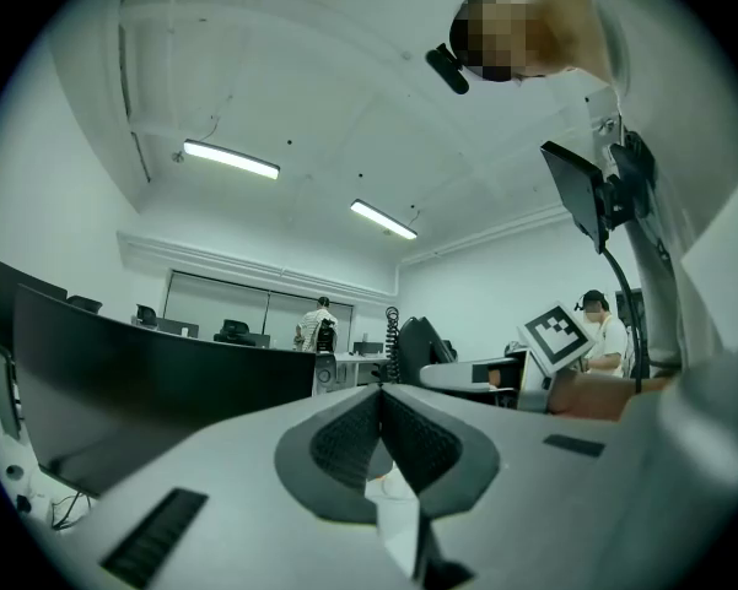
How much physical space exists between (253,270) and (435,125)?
3.40 metres

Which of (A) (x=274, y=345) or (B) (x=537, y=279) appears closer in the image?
(B) (x=537, y=279)

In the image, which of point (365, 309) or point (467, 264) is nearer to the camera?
point (467, 264)

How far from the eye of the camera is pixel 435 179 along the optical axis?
2474mm

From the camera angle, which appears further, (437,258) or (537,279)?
(437,258)

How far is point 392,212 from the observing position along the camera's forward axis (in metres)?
3.37

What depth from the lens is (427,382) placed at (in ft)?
0.62

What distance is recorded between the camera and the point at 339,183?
107.83 inches

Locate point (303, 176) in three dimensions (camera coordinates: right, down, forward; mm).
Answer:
(-1031, -1864, 2518)

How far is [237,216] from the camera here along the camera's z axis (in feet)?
9.58

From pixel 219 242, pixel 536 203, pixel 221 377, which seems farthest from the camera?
pixel 219 242

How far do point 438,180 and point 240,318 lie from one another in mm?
4171

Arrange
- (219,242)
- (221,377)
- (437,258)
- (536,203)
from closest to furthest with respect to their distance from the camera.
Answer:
(221,377), (536,203), (219,242), (437,258)

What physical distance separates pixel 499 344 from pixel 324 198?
12.818 ft

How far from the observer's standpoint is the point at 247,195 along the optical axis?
9.479 feet

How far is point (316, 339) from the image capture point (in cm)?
263.9

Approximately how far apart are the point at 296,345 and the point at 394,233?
10.129ft

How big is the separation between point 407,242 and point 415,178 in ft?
6.14

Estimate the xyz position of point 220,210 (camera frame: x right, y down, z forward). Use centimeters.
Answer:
(-278.2, -156.6, 274.3)

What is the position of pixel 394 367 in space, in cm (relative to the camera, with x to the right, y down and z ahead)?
(3.5, 10.0, 24.4)

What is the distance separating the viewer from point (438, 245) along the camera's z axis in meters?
3.53

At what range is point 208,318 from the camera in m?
2.74

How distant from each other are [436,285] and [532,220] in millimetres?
2116
